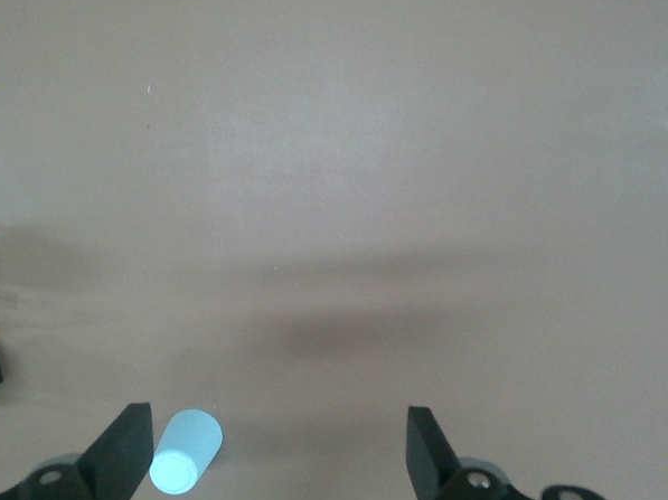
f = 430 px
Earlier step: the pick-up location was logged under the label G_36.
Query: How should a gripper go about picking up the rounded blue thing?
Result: Grip its sides gently so it doesn't roll.
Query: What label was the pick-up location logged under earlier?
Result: The pick-up location was logged under the label G_36.
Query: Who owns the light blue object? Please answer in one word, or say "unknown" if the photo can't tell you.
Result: Unknown
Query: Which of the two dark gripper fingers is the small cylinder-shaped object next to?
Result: The left one.
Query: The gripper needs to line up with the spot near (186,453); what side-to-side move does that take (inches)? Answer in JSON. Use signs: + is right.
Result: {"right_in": -5.2}
